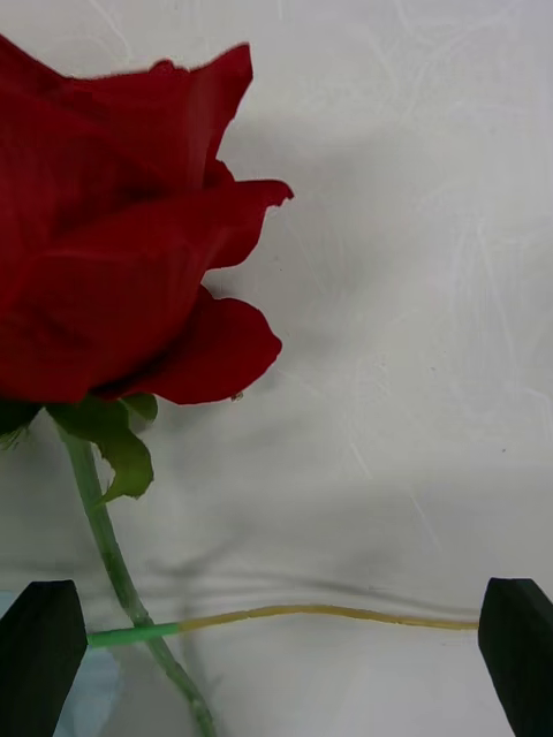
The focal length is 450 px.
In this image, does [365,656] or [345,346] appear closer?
[345,346]

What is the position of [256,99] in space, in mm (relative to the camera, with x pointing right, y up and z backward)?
(-3, 66, -109)

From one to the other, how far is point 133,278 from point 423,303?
0.09 meters

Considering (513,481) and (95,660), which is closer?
(513,481)

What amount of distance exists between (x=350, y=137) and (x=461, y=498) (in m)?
0.11

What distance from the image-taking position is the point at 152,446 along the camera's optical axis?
0.458ft

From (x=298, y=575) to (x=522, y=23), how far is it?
6.54 inches

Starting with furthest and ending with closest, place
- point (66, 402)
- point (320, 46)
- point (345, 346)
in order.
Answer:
point (345, 346) > point (320, 46) > point (66, 402)

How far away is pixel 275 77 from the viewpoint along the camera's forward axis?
107mm

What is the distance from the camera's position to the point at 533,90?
108mm

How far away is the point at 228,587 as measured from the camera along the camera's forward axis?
157 mm

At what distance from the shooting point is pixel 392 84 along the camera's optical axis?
107 millimetres

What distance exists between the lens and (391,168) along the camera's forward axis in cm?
11.4

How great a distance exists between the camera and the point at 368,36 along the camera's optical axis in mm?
104

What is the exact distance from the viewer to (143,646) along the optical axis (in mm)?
167

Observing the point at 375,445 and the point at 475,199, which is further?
the point at 375,445

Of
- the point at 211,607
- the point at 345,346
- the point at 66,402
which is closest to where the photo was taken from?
the point at 66,402

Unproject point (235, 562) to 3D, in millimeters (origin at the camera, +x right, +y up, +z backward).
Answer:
(-12, -66, -154)

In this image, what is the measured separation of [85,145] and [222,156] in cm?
6.5

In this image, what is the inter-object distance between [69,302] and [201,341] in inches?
1.39

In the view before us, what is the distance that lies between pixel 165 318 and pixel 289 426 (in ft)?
0.23

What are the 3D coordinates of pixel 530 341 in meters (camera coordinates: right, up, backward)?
(0.074, 0.008, -0.127)

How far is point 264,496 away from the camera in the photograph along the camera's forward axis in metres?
0.14
